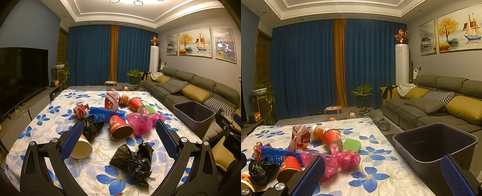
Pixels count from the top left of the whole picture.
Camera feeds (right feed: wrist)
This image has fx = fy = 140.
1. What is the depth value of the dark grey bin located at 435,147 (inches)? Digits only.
20.1
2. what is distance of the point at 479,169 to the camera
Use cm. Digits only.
51.6
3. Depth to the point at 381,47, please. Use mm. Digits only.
3628
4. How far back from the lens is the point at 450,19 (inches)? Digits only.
78.2
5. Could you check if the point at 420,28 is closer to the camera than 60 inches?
no
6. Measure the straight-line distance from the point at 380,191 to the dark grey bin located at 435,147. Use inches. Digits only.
13.9
